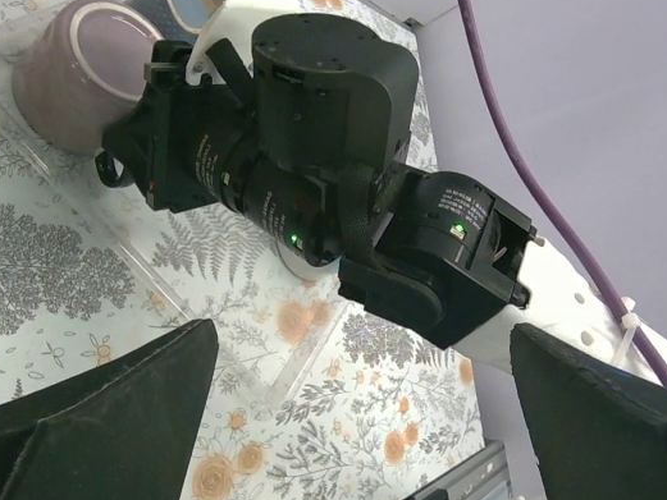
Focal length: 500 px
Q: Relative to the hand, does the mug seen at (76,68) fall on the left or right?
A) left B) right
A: A
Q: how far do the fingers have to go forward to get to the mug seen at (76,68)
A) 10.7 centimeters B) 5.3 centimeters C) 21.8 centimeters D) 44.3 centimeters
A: C
